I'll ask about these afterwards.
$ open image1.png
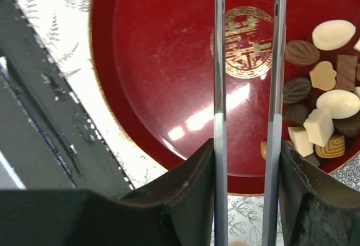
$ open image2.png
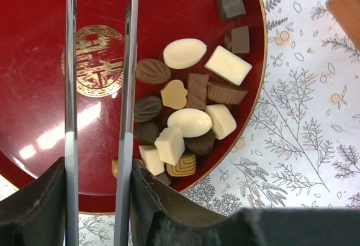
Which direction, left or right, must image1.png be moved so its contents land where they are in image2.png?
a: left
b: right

a

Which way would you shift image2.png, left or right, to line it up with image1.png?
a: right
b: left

a

